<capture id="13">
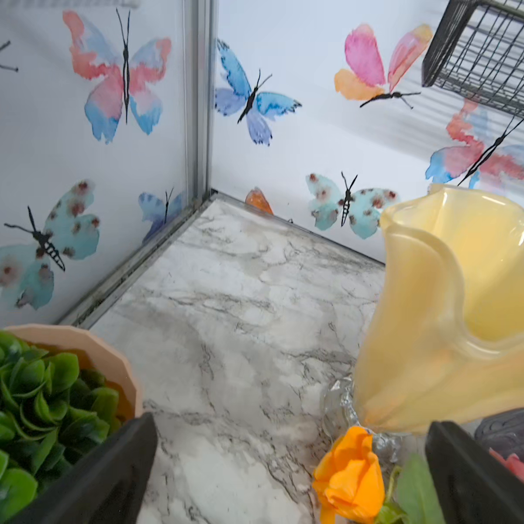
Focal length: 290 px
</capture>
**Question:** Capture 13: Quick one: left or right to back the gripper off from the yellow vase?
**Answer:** Left

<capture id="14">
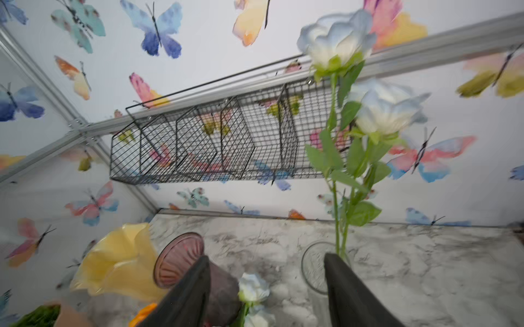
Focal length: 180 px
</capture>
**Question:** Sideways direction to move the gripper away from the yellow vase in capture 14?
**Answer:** Right

